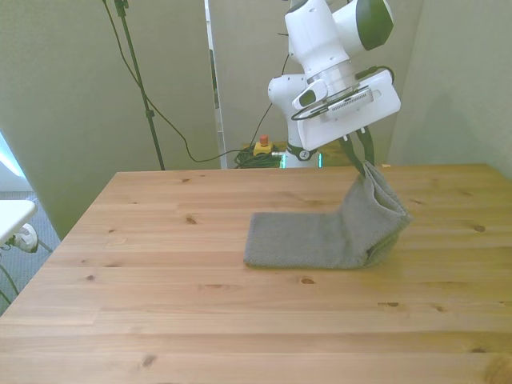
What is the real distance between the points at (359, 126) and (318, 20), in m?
0.200
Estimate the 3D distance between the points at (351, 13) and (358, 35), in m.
0.041
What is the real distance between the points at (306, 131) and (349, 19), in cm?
21.9
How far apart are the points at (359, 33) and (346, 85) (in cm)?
11.3
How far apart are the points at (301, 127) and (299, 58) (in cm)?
12.5
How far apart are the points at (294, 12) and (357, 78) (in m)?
0.164
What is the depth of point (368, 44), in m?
0.603
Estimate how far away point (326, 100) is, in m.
0.594
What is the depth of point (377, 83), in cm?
58.1
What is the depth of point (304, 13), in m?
0.540
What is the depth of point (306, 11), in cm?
53.9
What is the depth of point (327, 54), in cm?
55.4
